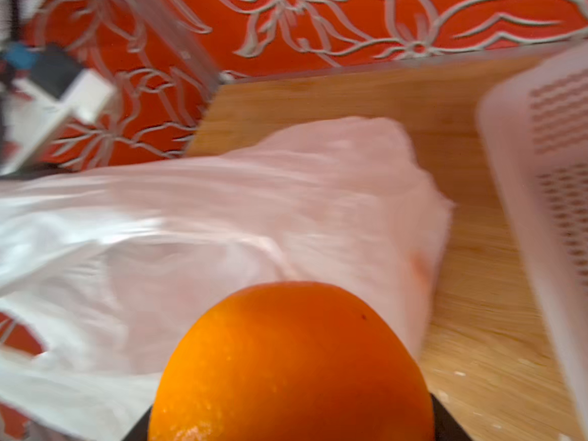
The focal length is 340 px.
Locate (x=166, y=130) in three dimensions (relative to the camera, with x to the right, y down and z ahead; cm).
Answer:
(-30.1, -19.8, 80.3)

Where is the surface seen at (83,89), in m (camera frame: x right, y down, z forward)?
(-0.156, -0.091, 0.253)

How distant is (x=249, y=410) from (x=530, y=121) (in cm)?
39.6

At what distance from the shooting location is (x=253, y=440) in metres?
0.061

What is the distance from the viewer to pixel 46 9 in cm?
59.7

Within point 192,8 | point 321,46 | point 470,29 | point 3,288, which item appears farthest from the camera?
point 192,8

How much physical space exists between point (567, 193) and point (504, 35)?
0.807 feet

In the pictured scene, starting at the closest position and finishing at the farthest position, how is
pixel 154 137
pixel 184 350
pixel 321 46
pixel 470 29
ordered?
pixel 184 350, pixel 470 29, pixel 321 46, pixel 154 137

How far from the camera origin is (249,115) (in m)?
0.723

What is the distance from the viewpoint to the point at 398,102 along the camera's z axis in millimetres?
526

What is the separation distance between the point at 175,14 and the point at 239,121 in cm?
24.9

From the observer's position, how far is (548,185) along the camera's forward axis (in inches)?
14.28

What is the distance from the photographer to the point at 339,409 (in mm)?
63

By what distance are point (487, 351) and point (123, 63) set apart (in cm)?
78.7

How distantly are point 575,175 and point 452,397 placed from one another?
249mm

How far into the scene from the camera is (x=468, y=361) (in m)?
0.338

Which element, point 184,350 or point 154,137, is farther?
point 154,137

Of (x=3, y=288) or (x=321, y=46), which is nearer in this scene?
(x=3, y=288)

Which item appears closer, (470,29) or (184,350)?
(184,350)

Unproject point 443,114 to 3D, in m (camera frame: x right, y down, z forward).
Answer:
(0.209, -0.139, 0.474)

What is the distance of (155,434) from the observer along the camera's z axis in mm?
67

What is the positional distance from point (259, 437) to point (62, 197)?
16.4cm

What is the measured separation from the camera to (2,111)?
0.237m
